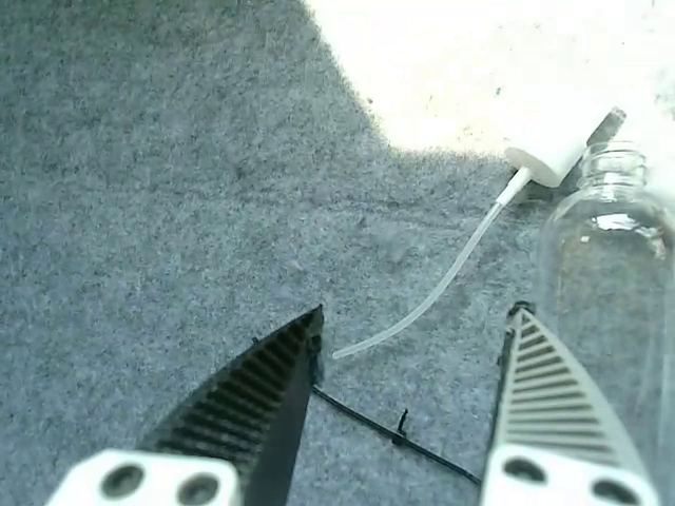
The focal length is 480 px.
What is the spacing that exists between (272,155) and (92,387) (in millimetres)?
152

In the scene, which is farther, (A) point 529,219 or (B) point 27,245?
(B) point 27,245

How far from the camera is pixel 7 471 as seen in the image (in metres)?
0.259

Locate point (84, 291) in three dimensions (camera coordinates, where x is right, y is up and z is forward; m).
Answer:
(-0.137, -0.021, 0.260)

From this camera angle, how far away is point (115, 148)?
0.268 m

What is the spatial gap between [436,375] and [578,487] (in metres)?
0.117

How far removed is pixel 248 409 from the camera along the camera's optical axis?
0.095 metres

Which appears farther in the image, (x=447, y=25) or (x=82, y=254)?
(x=82, y=254)

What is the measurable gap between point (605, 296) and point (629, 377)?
2.8cm

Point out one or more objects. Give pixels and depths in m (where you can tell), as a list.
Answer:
- bottle (612, 242): 0.170 m
- thin black cable tie (399, 435)

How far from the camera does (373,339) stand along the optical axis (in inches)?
7.76

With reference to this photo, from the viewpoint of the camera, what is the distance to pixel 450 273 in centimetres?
17.7

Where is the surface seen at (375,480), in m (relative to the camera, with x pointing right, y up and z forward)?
(0.015, -0.090, 0.188)

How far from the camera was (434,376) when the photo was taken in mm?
186

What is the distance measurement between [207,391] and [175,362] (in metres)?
0.144

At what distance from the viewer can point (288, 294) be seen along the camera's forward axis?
0.215 m

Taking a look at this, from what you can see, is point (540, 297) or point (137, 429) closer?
point (540, 297)

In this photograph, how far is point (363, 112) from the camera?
0.708 feet
